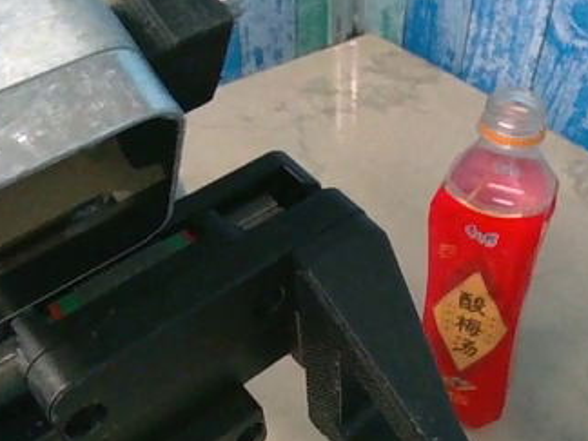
Roughly how far is the point at x=149, y=26 from the point at x=53, y=117 in the actual scene in centimeters? Format: JSON
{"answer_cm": 2.4}
Find the real distance, not the image one, between the point at x=490, y=360 and the point at x=258, y=327. (in centimeters) Format: JSON
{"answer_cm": 26.6}
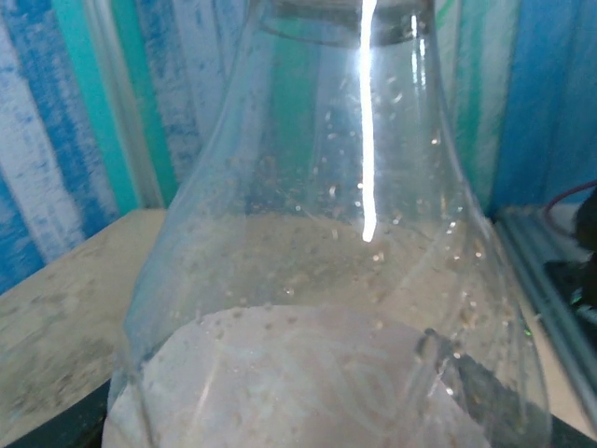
Roughly how far is the point at x=465, y=403 from the point at x=486, y=401 in the actual scene in centimeters? Format: JSON
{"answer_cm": 0.9}
Find the real distance, not the image one, between the point at x=483, y=157 and the point at x=87, y=233. (in centimeters) Format: JSON
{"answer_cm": 74.2}
